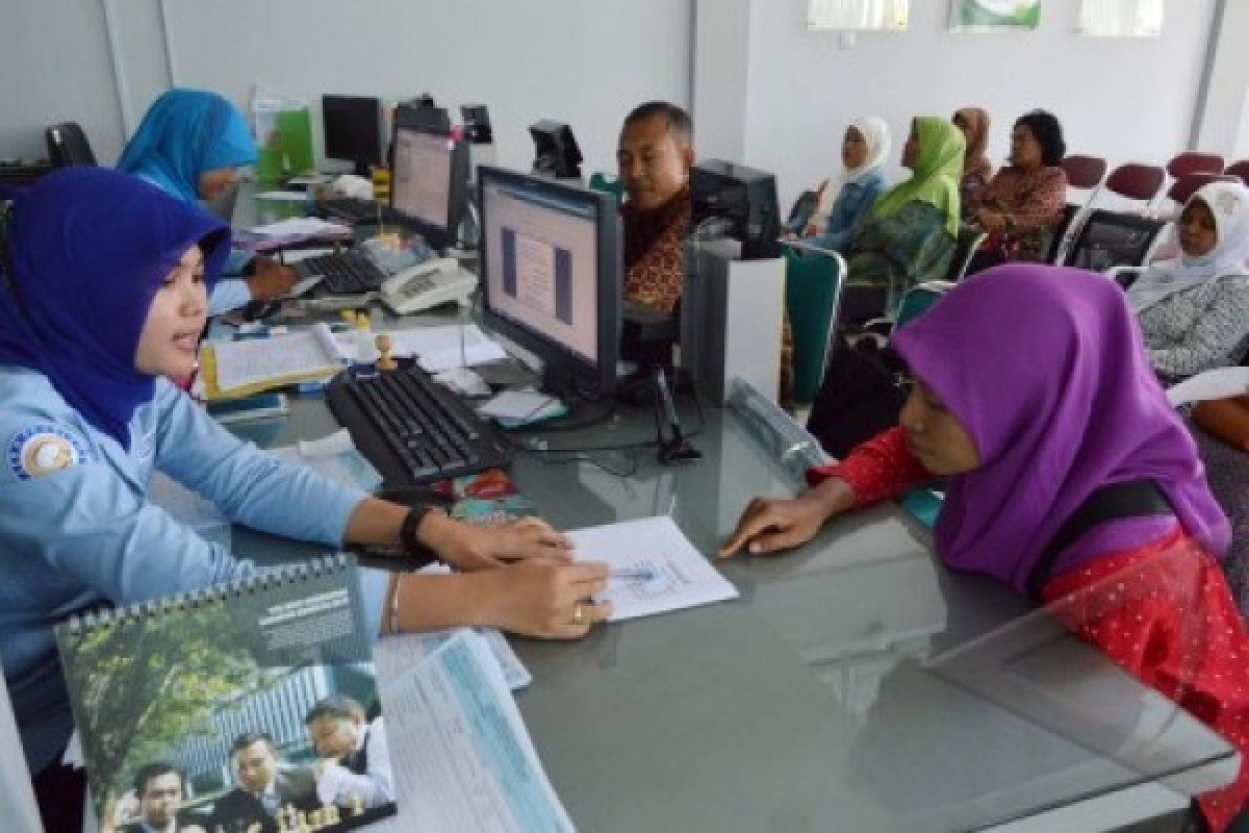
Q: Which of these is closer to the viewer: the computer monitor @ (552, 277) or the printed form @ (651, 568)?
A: The printed form is in front.
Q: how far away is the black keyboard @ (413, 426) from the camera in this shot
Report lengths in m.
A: Roughly 2.21 metres.
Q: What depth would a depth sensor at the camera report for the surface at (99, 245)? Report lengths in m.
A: 1.67 metres.
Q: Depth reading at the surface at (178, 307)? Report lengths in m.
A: The depth is 1.75 metres.
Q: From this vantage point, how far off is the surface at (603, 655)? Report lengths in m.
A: Somewhere near 1.66 metres.
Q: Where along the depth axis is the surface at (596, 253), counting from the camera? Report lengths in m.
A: 2.05 metres, roughly.
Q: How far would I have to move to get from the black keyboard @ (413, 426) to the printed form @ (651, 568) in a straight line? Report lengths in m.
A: I get 0.58 metres.
